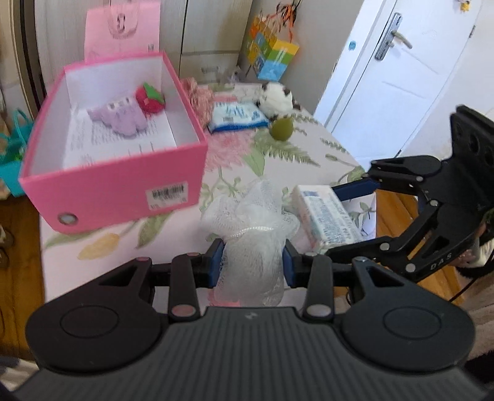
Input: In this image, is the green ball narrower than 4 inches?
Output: Yes.
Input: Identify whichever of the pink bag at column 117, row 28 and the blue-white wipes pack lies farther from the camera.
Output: The pink bag.
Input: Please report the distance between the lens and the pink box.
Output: 6.7 inches.
